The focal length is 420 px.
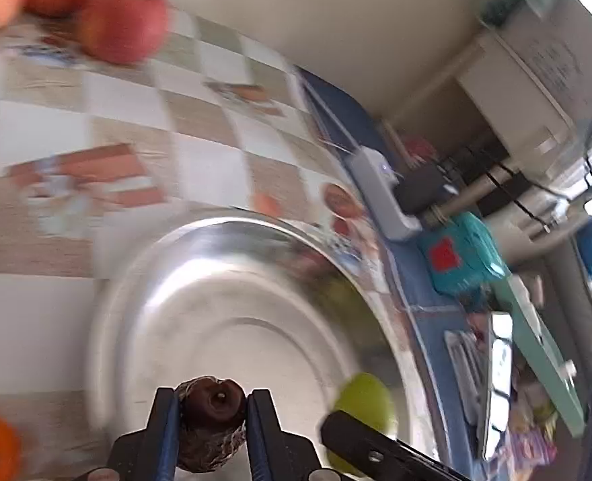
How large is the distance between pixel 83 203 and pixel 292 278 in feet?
0.507

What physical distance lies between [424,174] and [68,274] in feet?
1.260

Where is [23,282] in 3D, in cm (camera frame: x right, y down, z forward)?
(-13.5, 1.9, 17.4)

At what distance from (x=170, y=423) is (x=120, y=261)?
0.489 feet

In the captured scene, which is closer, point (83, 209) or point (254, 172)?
point (83, 209)

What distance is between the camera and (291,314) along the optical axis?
295mm

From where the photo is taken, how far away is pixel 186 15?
1.423ft

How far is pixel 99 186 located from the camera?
0.764 feet

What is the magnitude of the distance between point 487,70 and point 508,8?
0.406 ft

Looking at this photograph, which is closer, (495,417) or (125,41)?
(125,41)

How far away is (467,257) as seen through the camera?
0.481m

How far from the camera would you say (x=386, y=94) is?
0.707m

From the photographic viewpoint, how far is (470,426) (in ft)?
1.319

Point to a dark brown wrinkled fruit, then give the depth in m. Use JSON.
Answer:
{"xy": [211, 423], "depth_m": 0.116}

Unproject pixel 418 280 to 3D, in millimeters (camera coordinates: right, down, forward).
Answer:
(147, 43, 475)

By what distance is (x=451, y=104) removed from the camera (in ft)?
2.417

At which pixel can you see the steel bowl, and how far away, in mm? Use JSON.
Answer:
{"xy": [268, 288], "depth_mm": 290}

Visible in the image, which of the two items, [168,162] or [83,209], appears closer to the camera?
[83,209]

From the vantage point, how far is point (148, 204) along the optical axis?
0.253m

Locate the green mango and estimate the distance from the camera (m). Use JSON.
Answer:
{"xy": [366, 410], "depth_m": 0.196}
